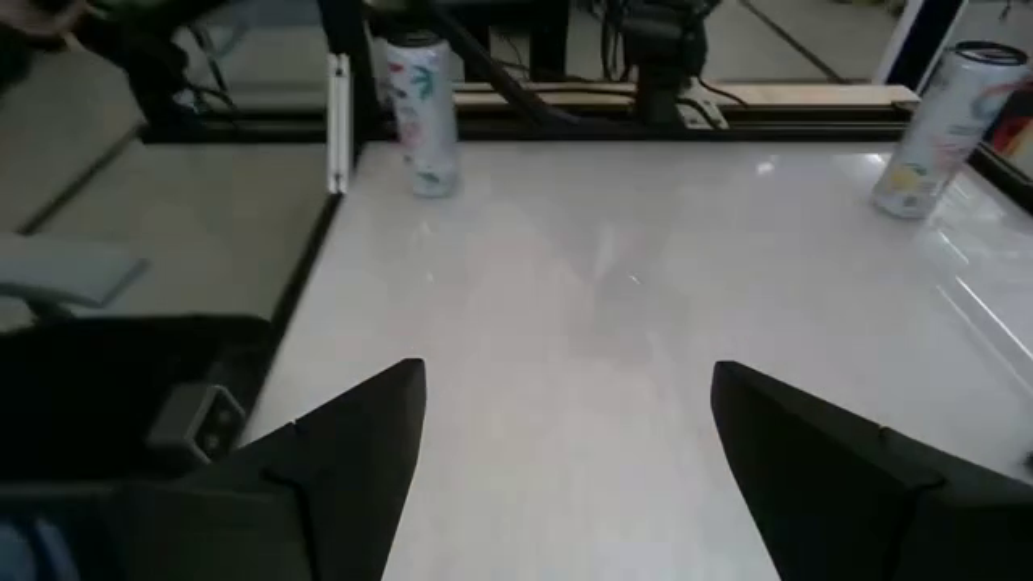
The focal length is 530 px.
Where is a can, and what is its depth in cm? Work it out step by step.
Location: (985, 71)
Opposite edges: (918, 106), (974, 146)
Size in pixels = sqrt((974 - 918)^2 + (146 - 106)^2) = 69 px
Actual size ≈ 6.2 cm
Depth = focal length * actual size / size in pixels = 530 * 6.2 / 69 = 47.6 cm
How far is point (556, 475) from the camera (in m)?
0.34
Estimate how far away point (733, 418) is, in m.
0.10
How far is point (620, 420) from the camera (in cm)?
37.4
